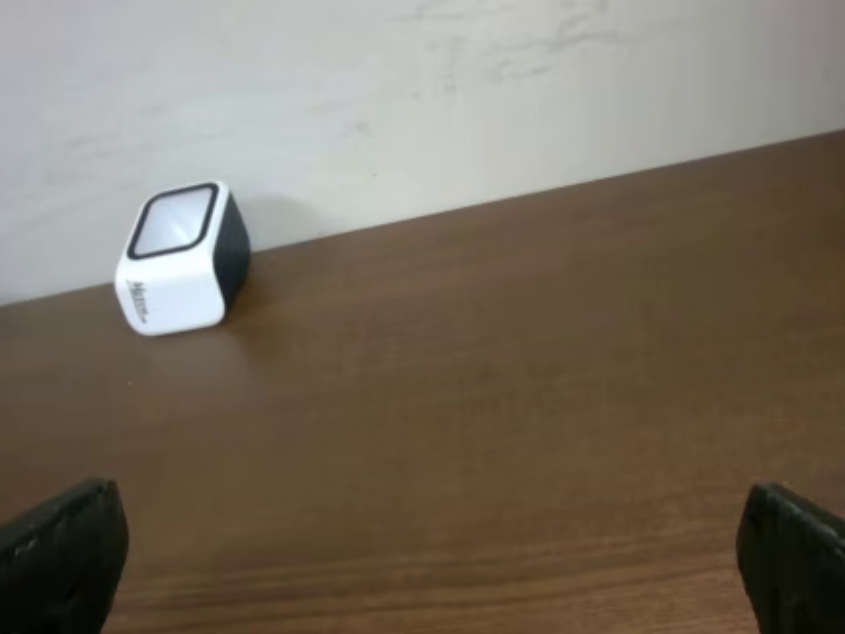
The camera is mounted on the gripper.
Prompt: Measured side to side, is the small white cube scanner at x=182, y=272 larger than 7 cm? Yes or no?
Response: yes

